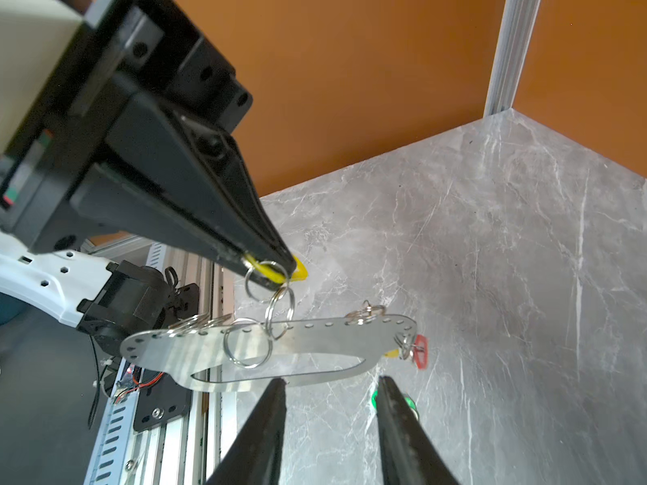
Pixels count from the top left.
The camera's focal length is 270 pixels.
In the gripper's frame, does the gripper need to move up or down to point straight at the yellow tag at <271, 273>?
up
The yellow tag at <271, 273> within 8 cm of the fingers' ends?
yes
